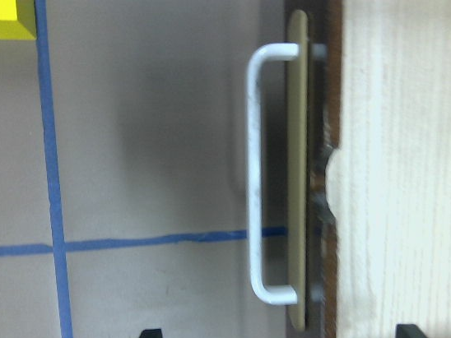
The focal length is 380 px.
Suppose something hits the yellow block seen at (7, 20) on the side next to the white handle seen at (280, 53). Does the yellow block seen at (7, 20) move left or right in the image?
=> left
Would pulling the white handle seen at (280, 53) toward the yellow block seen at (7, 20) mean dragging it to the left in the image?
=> yes
